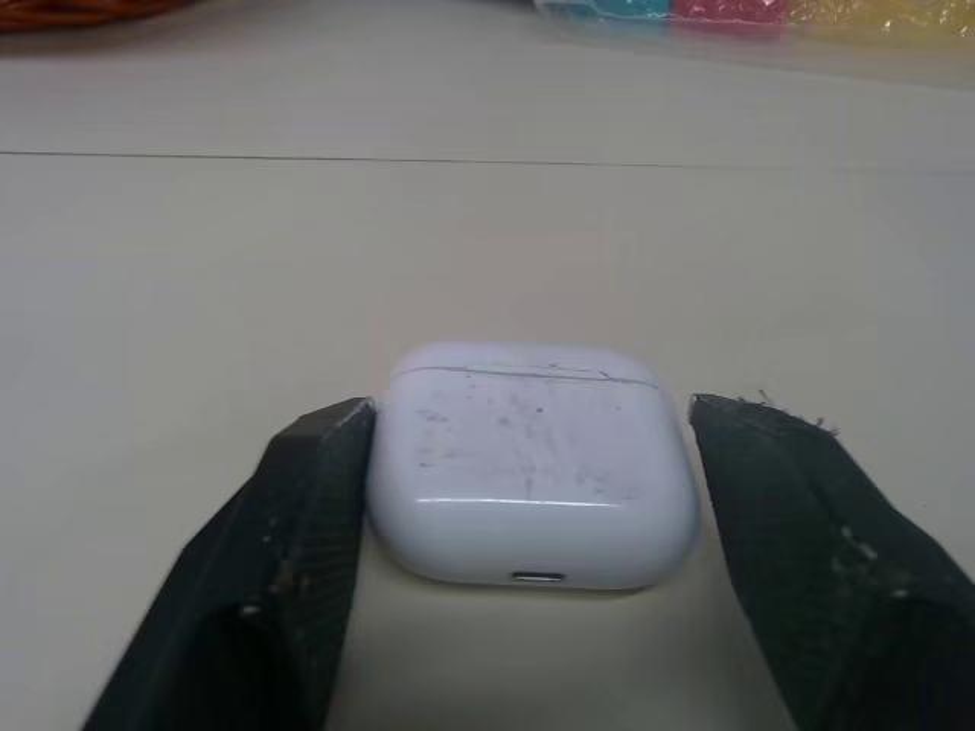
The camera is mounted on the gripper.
Query: Does the case surpass 2 cm in width?
Result: Yes
